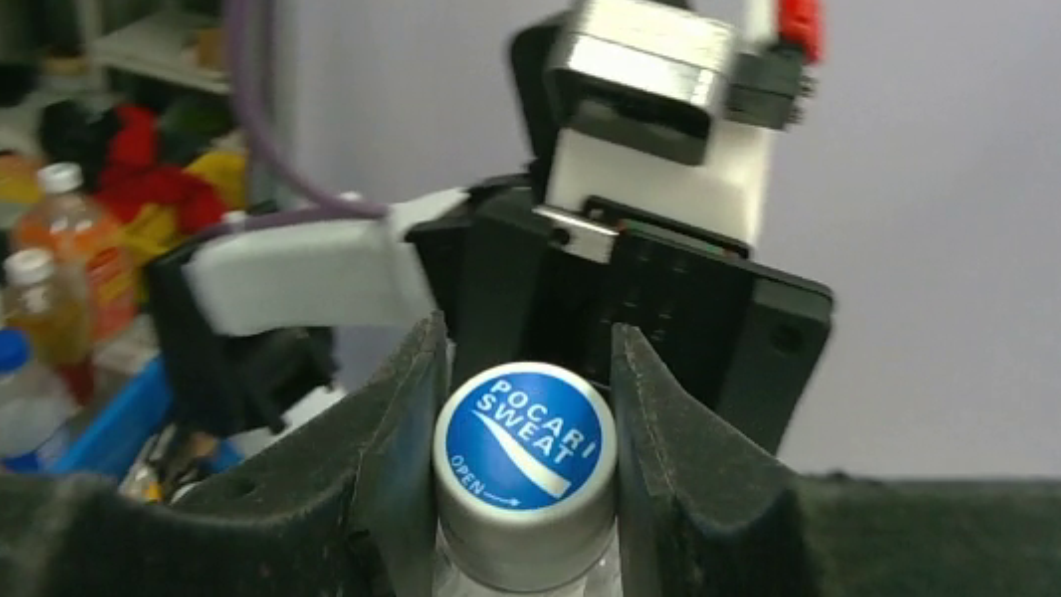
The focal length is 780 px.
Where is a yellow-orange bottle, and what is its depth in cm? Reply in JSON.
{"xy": [66, 223], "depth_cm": 79.8}
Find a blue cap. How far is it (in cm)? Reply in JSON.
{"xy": [2, 353], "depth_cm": 56.8}
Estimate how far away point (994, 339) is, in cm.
67.2
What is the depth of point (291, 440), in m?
0.090
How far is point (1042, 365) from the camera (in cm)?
67.8
